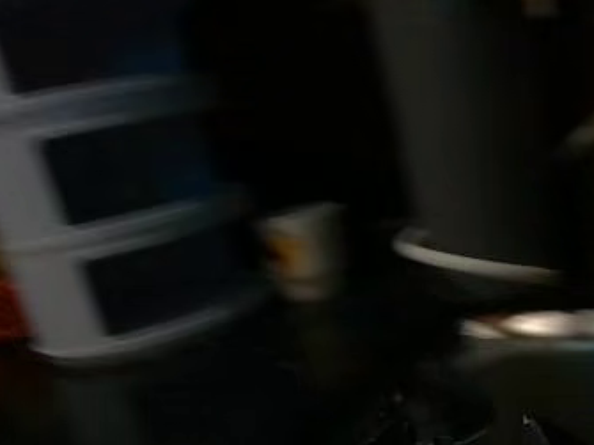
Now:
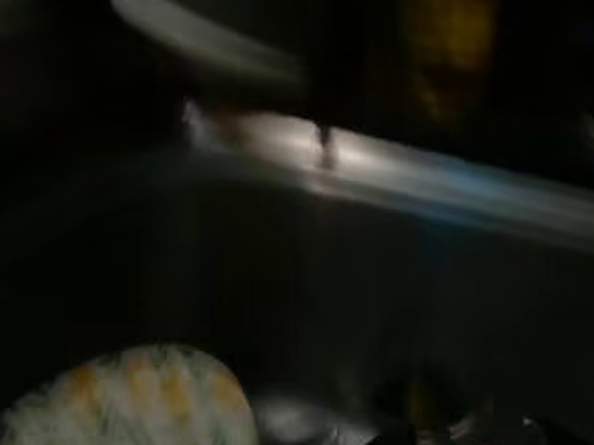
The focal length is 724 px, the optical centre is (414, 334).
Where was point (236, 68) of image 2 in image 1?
[506, 277]
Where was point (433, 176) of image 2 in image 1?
out of view
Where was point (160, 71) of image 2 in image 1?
[441, 295]
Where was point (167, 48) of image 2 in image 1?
[447, 278]
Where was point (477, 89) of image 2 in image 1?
out of view
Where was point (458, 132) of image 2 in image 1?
out of view
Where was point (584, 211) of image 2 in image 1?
out of view
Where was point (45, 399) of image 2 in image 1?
out of view
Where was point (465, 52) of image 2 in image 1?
out of view
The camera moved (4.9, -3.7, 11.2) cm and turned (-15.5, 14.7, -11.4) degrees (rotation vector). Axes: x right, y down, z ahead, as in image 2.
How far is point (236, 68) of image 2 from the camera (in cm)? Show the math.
Same point in image 1: (506, 277)
Lens distortion: small
Without the rotation = (506, 277) rotated by (15.5, -14.7, 11.4) degrees = (350, 73)
Shift in x = 350 - 236 = 114 px
Pixels from centre = 350 - 414 = -64 px
Depth = (focal length × move right - pixels from centre × move ahead) / shift = (724 × 4.9 - (-64) × 11.2) / 114 = (3547.6 - (-716.8)) / 114 = 4264.4 / 114 = 37.4 cm
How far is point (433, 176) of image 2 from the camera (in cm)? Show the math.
Same point in image 1: out of view, so can't triangulate
Depth by eye ≈ 40.7 cm
